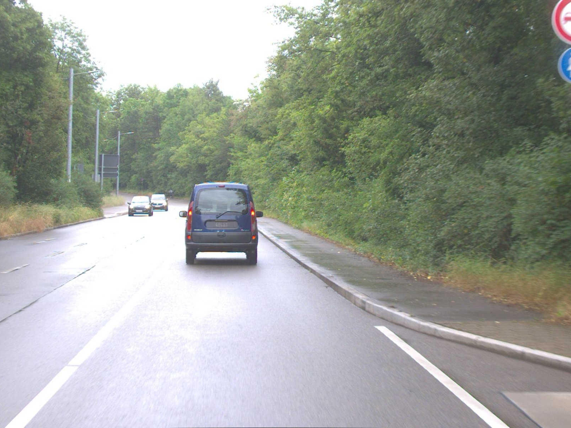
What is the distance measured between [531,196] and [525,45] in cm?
382

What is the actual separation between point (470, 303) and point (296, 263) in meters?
11.7

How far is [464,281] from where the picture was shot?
19.3 meters

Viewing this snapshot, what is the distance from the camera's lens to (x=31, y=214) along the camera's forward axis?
45.6 meters

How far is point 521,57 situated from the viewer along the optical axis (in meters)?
20.2

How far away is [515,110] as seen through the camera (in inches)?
802

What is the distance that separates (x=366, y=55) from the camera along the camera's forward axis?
29.3 meters

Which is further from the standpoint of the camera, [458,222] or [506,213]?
[458,222]

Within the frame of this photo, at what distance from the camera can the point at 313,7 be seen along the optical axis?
46740mm

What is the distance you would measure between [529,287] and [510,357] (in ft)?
13.2

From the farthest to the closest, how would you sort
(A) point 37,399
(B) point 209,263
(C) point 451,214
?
1. (B) point 209,263
2. (C) point 451,214
3. (A) point 37,399

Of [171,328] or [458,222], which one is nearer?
[171,328]

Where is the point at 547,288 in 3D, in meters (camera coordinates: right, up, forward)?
(3.34, -0.94, 15.67)

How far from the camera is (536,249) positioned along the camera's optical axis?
55.1 ft

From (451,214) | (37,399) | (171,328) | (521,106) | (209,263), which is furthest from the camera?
(209,263)

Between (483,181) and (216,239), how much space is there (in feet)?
23.6

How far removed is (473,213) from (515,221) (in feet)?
3.18

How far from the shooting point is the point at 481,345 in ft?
40.4

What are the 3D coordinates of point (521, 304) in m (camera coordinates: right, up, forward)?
(3.06, -1.16, 15.89)

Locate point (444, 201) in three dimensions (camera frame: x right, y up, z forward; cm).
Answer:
(284, 22, 2192)

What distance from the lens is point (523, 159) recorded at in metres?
19.4

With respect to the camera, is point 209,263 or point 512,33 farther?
point 209,263

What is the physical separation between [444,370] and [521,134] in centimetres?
945
